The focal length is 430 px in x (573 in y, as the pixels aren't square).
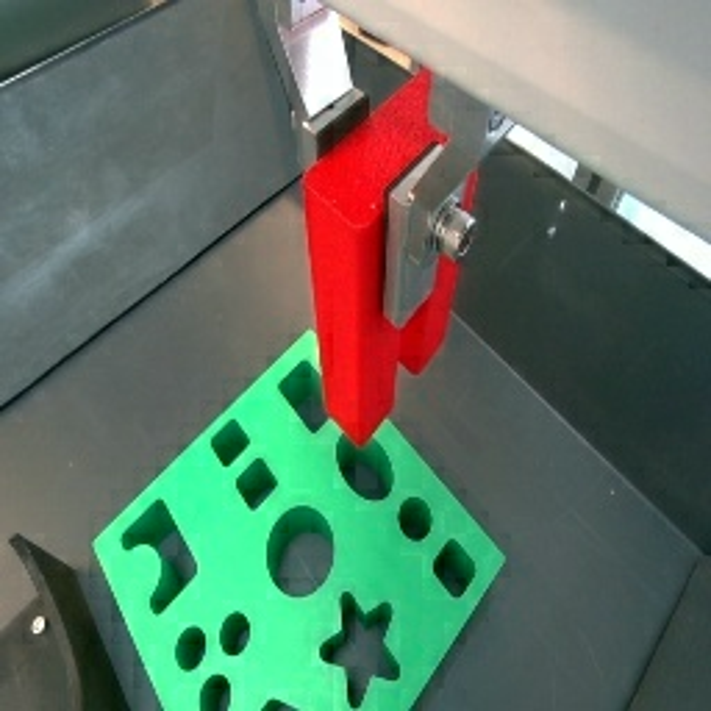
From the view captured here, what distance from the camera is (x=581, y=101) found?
63mm

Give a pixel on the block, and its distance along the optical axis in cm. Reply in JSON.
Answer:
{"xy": [348, 281], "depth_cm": 12.9}

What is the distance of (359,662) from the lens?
0.334 metres

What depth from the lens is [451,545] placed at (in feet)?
1.100

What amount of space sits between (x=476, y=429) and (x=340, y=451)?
0.458ft

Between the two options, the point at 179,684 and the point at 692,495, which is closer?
the point at 179,684

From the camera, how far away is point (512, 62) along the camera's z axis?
0.222 ft

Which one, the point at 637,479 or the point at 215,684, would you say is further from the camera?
the point at 637,479

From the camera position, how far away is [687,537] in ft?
1.212

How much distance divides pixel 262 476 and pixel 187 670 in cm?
12.3

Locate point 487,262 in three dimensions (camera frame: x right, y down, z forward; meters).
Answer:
(0.136, -0.068, 0.420)

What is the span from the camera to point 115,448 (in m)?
0.425

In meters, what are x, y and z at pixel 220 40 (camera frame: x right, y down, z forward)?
(-0.158, -0.294, 0.535)

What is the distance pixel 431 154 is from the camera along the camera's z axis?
118 mm

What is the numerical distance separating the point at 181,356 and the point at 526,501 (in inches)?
14.35

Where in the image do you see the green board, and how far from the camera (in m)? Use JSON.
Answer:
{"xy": [367, 565], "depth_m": 0.324}

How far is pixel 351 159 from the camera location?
0.127 metres

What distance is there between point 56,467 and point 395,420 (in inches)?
13.10

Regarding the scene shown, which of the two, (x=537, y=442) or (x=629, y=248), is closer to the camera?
(x=629, y=248)
